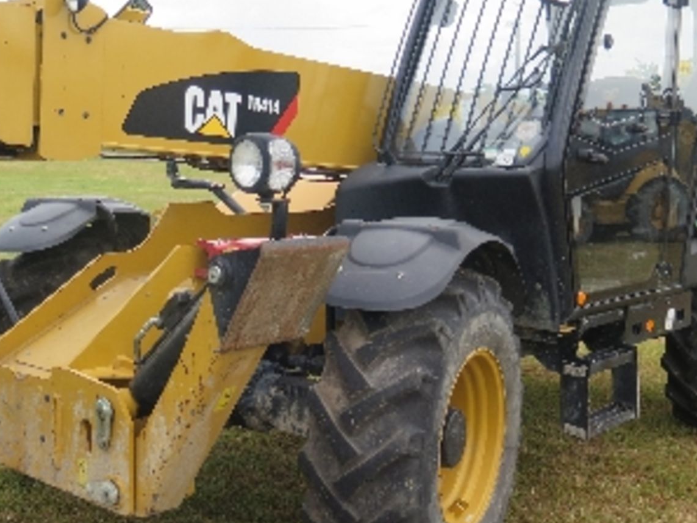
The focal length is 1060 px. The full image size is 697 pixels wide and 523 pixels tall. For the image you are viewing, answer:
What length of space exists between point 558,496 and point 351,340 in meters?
1.92

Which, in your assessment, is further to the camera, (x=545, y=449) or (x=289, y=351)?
(x=545, y=449)

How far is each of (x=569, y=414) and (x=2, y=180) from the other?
2620 centimetres

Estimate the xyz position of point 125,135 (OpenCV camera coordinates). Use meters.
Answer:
(-0.80, -0.45, 3.79)

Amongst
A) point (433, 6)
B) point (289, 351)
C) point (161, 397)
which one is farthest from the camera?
point (433, 6)

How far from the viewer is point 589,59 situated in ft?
15.2

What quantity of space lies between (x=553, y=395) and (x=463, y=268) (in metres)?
3.15

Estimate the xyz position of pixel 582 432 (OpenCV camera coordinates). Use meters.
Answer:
(1.08, 0.79, 5.00)

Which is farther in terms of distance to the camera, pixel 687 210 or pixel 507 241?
pixel 687 210

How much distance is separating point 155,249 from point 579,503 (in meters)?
2.26

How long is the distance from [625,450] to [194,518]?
8.44 ft

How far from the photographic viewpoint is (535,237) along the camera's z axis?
14.8 feet

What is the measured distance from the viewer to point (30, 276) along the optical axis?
5.01m

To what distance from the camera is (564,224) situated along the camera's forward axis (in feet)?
15.0

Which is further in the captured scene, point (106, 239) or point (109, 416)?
point (106, 239)

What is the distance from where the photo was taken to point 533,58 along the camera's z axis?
4.74 metres

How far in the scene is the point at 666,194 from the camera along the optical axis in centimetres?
542

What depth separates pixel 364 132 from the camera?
194 inches

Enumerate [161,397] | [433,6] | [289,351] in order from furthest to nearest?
1. [433,6]
2. [289,351]
3. [161,397]

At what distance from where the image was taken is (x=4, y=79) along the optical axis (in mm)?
3455

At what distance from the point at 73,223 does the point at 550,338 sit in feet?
7.64

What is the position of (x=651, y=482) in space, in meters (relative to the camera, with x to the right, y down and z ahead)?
(1.49, 1.09, 5.32)

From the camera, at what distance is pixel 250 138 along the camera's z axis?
139 inches
